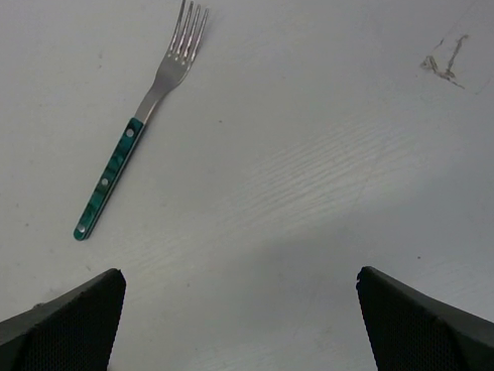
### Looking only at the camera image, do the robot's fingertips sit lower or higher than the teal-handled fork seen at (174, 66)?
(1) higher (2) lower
2

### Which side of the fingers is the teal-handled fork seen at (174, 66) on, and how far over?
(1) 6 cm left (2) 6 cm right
1

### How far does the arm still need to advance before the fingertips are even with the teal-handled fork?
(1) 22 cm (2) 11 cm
1

